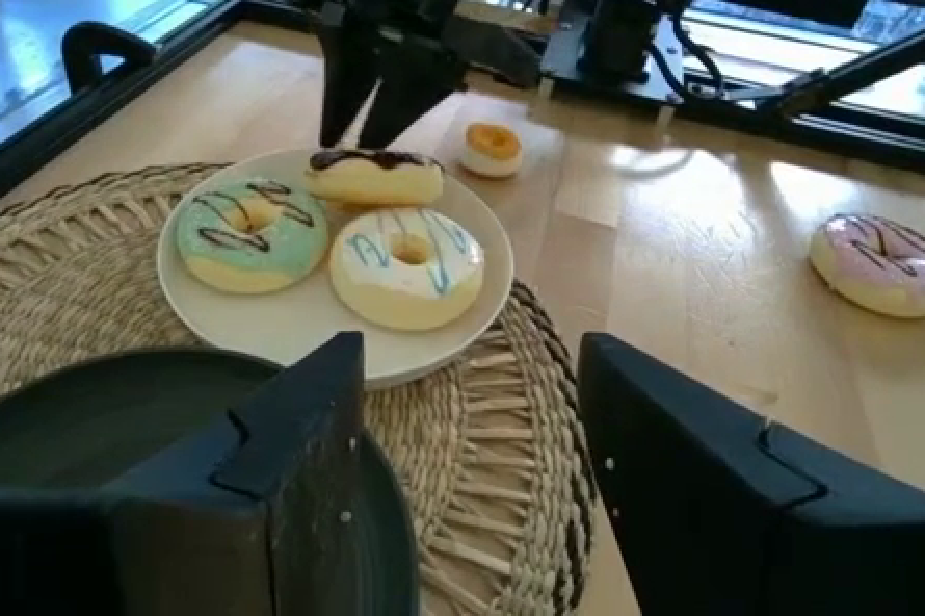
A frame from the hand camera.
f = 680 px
Q1. In photo terms, if a rope tied to the cream donut @ <880, 263> is pulled rightwards, does the cream donut @ <880, 263> move away from the centre or toward the centre?
A1. away from the centre

Q2. Which arrow key, right or left, moves a cursor on this image from the green-iced donut @ <252, 223> toward the cream donut @ <880, 263>?
A2. right

